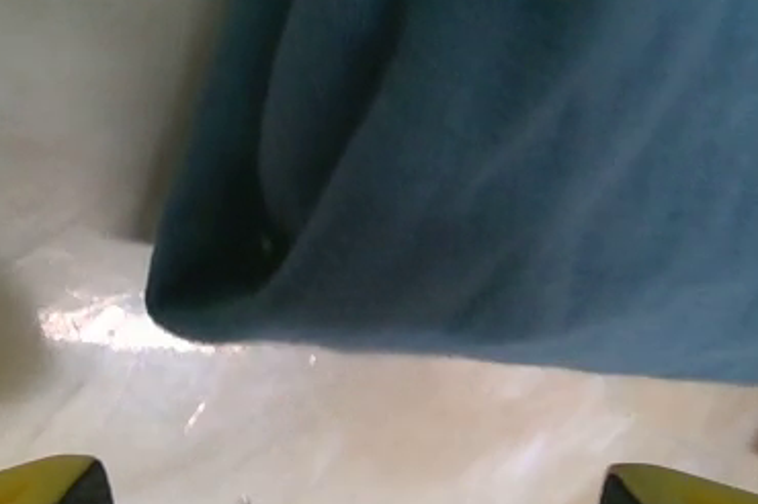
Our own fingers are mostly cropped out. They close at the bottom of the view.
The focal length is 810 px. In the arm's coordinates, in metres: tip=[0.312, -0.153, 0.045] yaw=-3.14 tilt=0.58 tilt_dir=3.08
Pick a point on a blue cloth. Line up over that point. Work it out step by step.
Blue cloth: at (613, 70)
Spot straight below the gripper: (234, 356)
Error right in the picture: about 0.055 m
Error up in the picture: about 0.037 m
Picture right, in the arm's axes = (cos(yaw), sin(yaw)) = (cos(-3.14), sin(-3.14)) = (-1.000, -0.002)
Picture up, in the arm's axes = (-sin(yaw), cos(yaw)) = (0.002, -1.000)
Move = error right * picture right + error up * picture up = 0.055 * (-1.000, -0.002) + 0.037 * (0.002, -1.000) = (-0.055, -0.037) m
New position = tip + move = (0.312, -0.153) + (-0.055, -0.037) = (0.257, -0.190) m
Distance to move = sqrt((-0.055)^2 + (-0.037)^2) = 0.066 m
Lined up before moving (within 0.02 m)? 0.066 >= 0.02, so no
